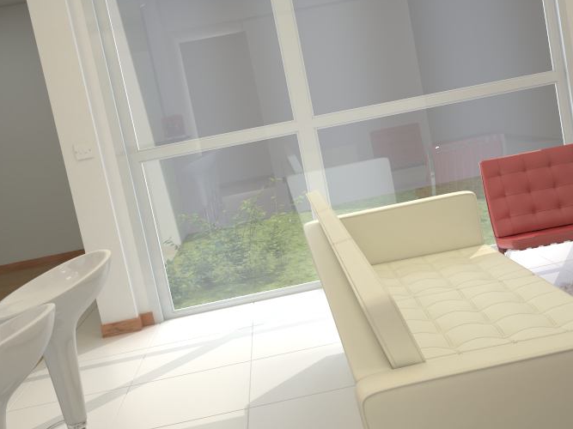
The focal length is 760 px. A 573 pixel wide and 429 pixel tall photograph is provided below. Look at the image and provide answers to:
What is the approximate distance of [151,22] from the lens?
5.45 m

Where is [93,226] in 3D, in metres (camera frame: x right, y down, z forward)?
(-1.37, 0.08, 5.48)

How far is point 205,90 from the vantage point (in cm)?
553

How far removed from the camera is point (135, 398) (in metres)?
4.19

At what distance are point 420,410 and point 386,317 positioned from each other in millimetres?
224

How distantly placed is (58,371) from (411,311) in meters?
1.43

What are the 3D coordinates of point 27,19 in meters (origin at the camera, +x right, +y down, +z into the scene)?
(-3.13, -2.37, 9.33)

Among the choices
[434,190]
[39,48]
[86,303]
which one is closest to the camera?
[86,303]

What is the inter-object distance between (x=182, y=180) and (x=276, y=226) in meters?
0.77

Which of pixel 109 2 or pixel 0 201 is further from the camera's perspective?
pixel 0 201

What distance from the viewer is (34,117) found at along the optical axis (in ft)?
31.1

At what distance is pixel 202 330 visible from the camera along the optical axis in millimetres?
5250

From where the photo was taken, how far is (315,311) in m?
5.16

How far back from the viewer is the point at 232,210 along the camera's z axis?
566 cm

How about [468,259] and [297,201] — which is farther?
[297,201]

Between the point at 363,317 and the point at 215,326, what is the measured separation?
10.4 ft

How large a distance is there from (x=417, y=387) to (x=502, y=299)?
5.13 feet

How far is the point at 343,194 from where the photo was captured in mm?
5666

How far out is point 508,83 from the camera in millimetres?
5576

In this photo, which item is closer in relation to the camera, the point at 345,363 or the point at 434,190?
the point at 345,363

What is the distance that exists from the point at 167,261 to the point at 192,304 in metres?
0.37

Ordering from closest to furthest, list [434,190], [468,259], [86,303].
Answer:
[86,303] → [468,259] → [434,190]

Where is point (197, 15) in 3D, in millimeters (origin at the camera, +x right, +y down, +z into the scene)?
(-640, -1433, 5455)
